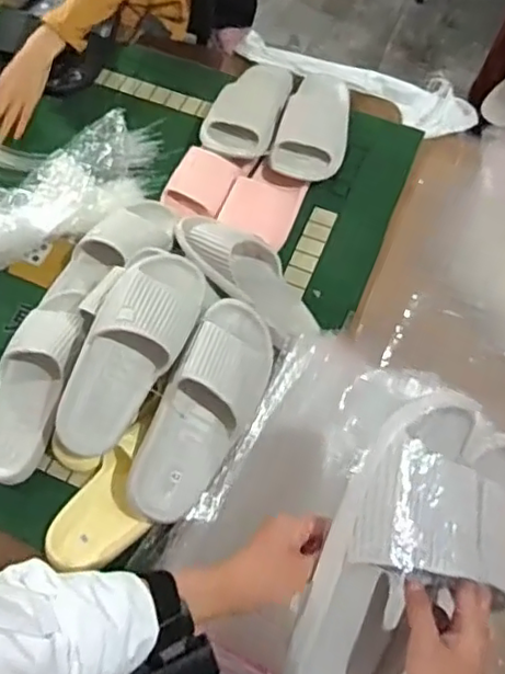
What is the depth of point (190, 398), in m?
0.74
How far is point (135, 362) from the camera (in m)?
0.74
